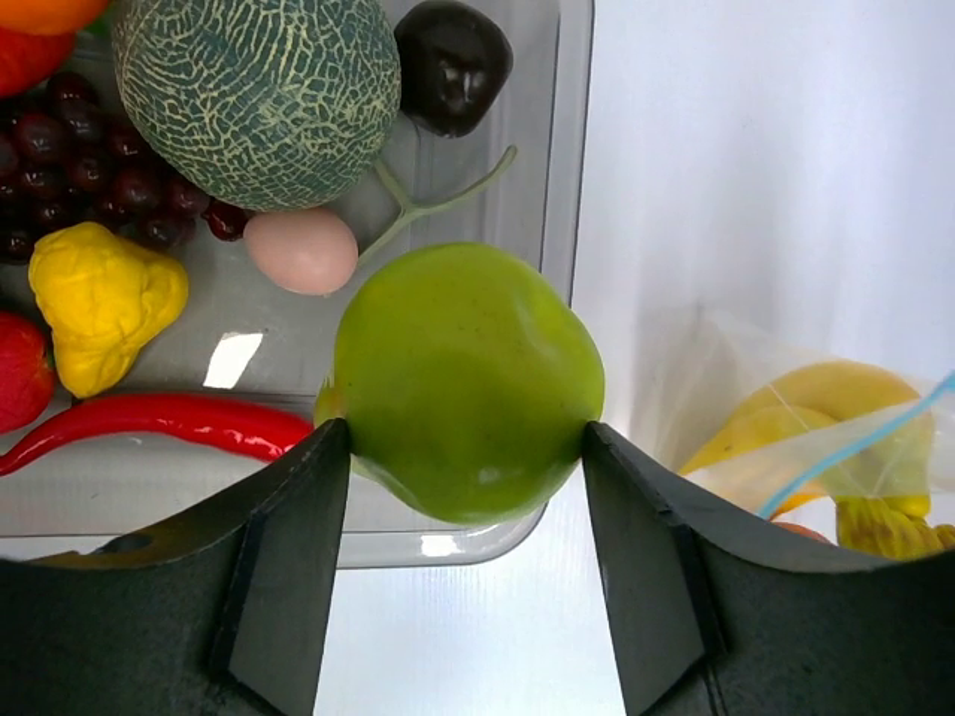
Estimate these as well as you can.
[request] Which direction in the image, down or up, should the green pear be moved toward the melon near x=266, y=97?
[reply] up
[request] Answer farther or closer: relative to the camera, which way must the green pear move to reach the melon?
[reply] farther
[request] Someone wants to drag the green pear to the melon. Do they drag it right or left in the picture?
[reply] left
[request] From this view, does the green pear appear wider than 9.5 centimetres?
[reply] no
